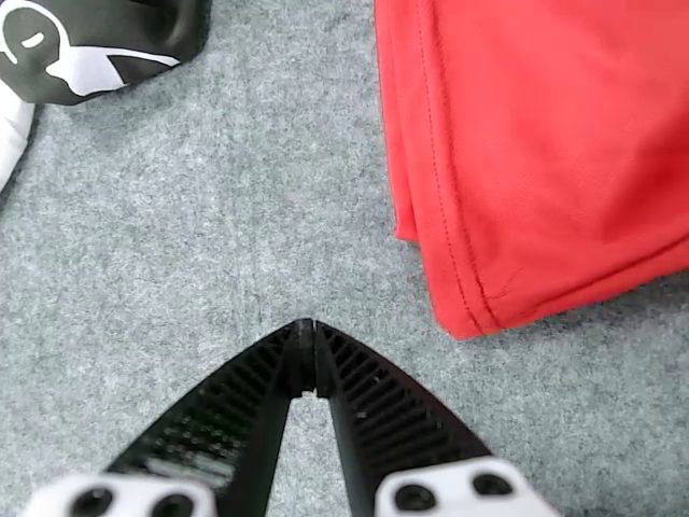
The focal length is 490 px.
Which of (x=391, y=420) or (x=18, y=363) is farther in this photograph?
(x=18, y=363)

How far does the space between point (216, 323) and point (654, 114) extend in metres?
0.184

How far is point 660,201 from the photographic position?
0.156 m

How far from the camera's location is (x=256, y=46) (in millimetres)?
221

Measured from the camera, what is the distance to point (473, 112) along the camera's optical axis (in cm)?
18.0

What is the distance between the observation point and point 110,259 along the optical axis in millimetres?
240

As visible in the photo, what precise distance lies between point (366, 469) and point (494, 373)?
0.384ft

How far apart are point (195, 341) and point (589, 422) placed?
0.537 feet

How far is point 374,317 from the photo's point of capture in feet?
0.658

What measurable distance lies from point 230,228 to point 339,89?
0.077 m

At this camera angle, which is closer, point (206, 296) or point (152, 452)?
point (152, 452)

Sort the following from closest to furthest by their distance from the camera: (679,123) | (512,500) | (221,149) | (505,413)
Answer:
(512,500) → (679,123) → (505,413) → (221,149)

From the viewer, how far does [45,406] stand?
0.816ft

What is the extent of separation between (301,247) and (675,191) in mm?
135

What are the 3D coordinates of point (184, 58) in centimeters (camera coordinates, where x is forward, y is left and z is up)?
(22.7, 6.8, 9.1)

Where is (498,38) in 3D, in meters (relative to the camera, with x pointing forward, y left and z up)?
(0.178, -0.060, 0.078)

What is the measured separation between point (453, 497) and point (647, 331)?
0.135 meters

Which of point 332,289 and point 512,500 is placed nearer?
point 512,500

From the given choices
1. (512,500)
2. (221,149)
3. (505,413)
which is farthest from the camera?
(221,149)

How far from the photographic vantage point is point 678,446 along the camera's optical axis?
0.167 m

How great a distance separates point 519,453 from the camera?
0.597ft

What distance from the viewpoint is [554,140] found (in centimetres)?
16.7

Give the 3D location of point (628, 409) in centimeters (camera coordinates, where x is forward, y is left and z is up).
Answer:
(17.2, -10.3, -5.4)
